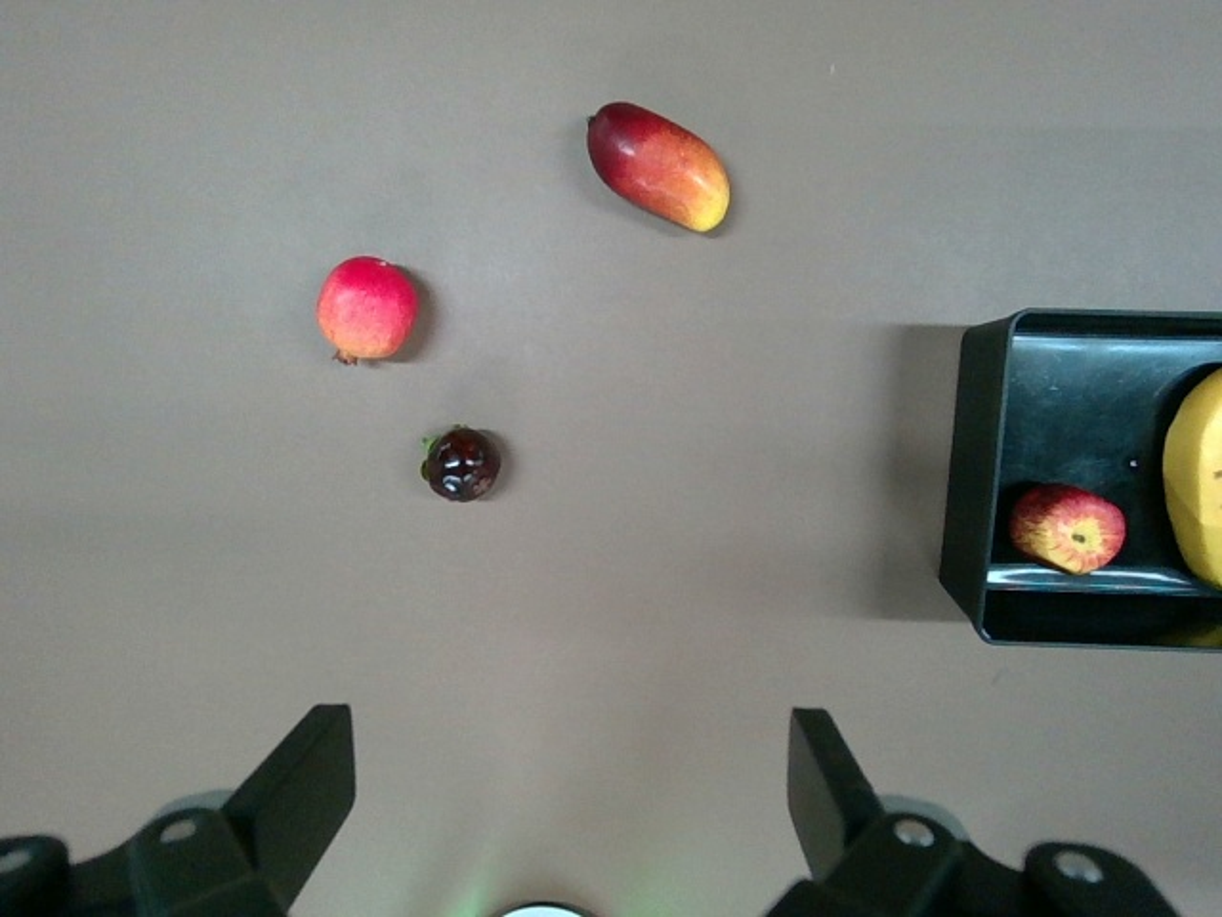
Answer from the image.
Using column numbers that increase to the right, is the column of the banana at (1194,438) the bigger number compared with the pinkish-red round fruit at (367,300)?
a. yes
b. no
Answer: a. yes
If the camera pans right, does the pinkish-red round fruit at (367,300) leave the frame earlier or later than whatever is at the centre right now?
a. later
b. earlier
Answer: b. earlier
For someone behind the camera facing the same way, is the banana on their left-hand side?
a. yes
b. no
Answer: b. no
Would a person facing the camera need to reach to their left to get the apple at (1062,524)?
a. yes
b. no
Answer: a. yes
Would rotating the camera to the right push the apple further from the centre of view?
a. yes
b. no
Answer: b. no
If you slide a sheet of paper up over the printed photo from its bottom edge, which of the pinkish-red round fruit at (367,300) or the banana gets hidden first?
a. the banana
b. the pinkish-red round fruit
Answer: a. the banana
